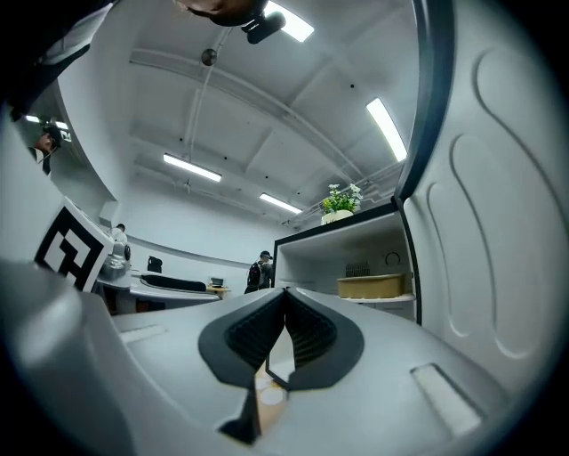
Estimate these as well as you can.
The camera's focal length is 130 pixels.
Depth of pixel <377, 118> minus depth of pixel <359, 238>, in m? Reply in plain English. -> 0.87m, approximately.
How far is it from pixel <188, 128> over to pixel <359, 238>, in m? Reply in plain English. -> Approximately 3.07m.
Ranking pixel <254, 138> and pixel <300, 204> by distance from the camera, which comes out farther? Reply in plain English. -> Pixel <300, 204> is more distant.
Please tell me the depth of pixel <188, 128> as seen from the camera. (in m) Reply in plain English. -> It's 1.84m away.
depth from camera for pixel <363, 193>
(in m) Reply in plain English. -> It's 2.85m away.
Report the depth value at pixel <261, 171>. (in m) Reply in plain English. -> It's 3.08m away.
